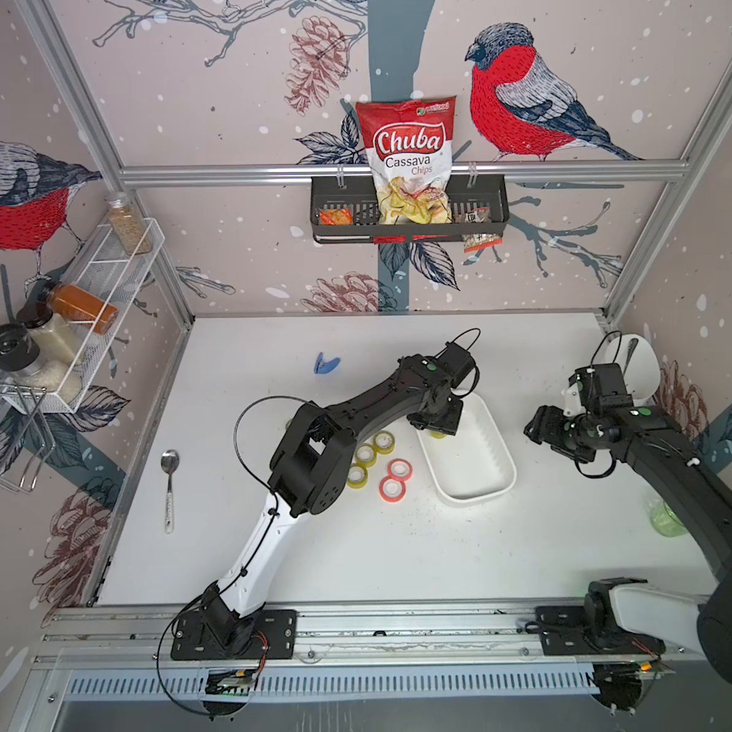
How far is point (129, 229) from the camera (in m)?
0.865
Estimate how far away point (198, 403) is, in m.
1.051
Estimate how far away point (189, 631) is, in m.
0.745
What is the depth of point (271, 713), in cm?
68.4
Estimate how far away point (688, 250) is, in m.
0.977
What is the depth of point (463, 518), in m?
0.871
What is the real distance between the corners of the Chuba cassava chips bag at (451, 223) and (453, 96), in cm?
22.4
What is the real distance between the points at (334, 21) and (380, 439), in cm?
79.3
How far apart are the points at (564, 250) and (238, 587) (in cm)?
104.2
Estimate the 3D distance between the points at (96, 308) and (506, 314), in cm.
98.0
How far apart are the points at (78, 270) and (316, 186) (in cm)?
47.7
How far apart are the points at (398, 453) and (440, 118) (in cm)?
66.4
